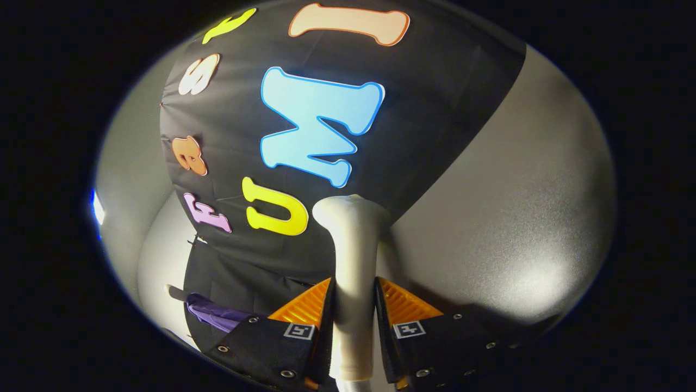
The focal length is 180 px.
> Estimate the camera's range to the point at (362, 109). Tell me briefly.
Roughly 14 in.
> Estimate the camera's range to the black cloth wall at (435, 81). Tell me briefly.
Roughly 11 in.
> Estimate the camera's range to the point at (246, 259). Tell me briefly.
Roughly 37 in.
